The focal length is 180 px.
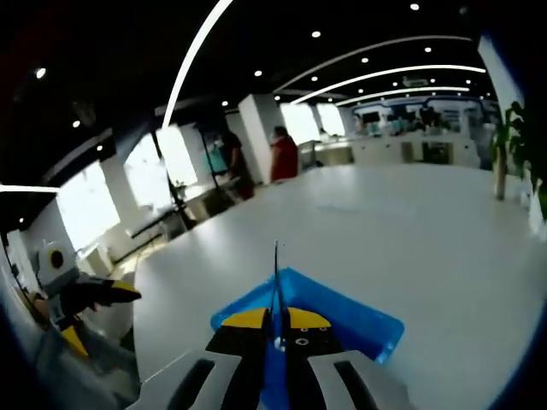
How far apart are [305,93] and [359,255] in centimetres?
520.2

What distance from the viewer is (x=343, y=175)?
0.82 metres

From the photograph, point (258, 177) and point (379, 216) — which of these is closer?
point (379, 216)

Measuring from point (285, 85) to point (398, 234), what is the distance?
456.5 cm

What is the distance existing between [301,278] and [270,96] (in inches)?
181.84

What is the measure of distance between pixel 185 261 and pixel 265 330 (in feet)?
1.54

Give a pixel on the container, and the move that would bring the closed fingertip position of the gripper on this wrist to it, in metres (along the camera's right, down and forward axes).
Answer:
(363, 325), offset (0.083, 0.043, 0.017)

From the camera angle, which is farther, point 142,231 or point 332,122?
point 332,122

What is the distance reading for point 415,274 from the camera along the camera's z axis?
198 mm

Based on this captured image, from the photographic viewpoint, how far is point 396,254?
252 mm

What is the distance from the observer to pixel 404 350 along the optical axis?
4.50 inches

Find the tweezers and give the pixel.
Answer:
(275, 286)

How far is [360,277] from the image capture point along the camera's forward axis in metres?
0.24

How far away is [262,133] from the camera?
12.449ft

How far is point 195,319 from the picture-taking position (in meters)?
0.25

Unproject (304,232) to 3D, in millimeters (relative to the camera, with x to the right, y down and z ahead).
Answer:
(68, 31, 423)

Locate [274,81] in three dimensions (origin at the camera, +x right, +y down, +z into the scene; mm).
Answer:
(-24, -3090, 3199)

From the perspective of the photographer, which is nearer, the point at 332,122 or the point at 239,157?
the point at 239,157

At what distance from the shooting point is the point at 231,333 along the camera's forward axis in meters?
0.07
